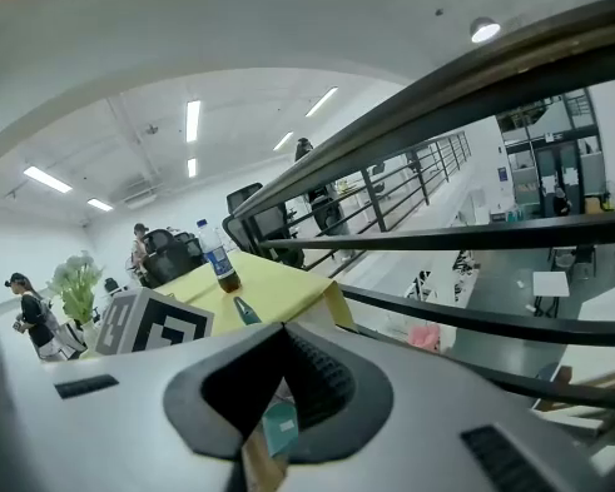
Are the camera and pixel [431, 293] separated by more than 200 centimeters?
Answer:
yes
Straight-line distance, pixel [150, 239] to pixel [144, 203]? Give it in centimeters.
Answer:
about 474.0 centimeters
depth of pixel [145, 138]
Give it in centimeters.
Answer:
about 262.5 centimeters
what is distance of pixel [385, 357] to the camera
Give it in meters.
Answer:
about 0.070 meters
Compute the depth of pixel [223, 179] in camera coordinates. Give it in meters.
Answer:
about 5.029 meters
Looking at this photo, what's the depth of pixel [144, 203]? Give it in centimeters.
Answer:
about 418.6 centimeters
